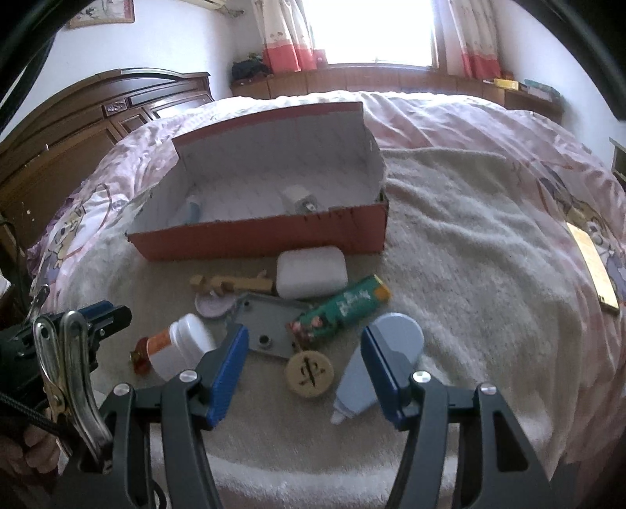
closer one? the grey plate @ <270, 327> / the red box @ <274, 239>
Answer:
grey plate
How far would I have to move to get from the small blue tube @ <193, 210> to the round wooden token @ <309, 374> in a straight line? I need it in centimeters.
Answer:
24.4
which one closer to camera, the green packet @ <344, 307> or point <248, 130>?
Answer:
green packet @ <344, 307>
how far apart the green packet @ <344, 307> and the grey plate @ <270, 327>
I need it in centimeters.
Answer:
5.7
Point <472, 294> is how far from the white case @ <311, 272>? I need it in centimeters.
Answer:
13.5
Calculate the distance from the red box @ <274, 239> to the white plug @ <299, 200>. I need it in centimeters.
Answer:
5.1
Can you see whether the round wooden token @ <309, 374> or the small blue tube @ <193, 210> is farther from the camera?
Answer:
small blue tube
Taking the blue-grey tube @ <402, 336> as the closer one, how much farther is the white plug @ <299, 200>? I need it in centimeters.
Answer:
7.9
